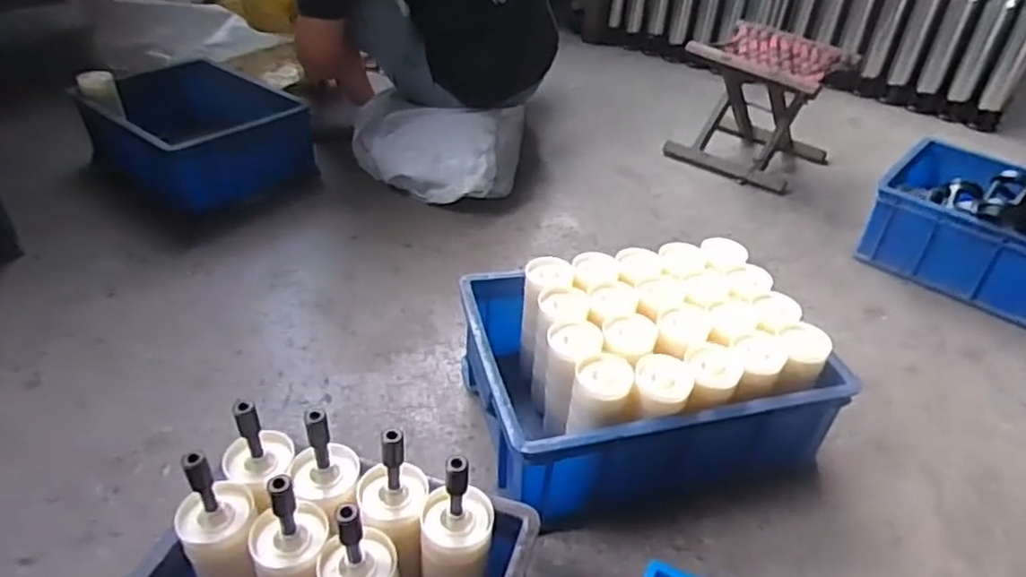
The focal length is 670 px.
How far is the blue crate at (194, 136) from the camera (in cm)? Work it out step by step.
Opposite edges: (94, 161), (309, 109)
Actual size ≈ 43.5 cm
Size in the image = sqrt((309 - 94)^2 + (161 - 109)^2) = 221 px
Distance = focal length * actual size / size in the image = 670 * 43.5 / 221 = 131.9 cm
